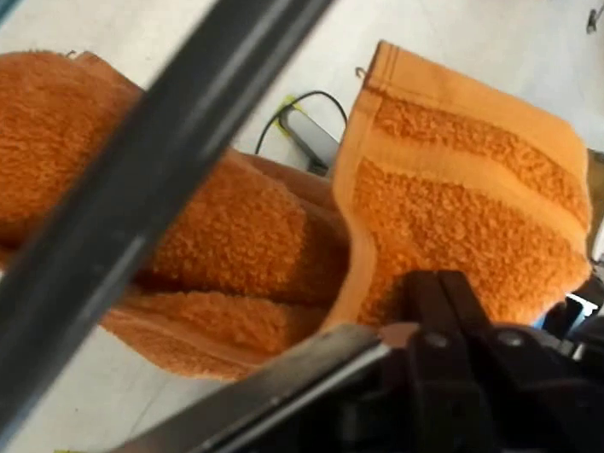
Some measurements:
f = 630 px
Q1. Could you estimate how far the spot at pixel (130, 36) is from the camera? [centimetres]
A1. I'd estimate 137 cm.

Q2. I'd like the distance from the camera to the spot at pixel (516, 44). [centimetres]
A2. The spot at pixel (516, 44) sits about 250 cm away.

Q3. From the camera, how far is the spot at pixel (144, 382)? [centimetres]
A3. Maybe 176 cm.

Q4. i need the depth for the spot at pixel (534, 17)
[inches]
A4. 99 in or so.

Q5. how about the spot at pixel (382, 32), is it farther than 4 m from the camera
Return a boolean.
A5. false

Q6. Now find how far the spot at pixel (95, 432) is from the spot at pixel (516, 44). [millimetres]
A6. It comes to 2074 mm.

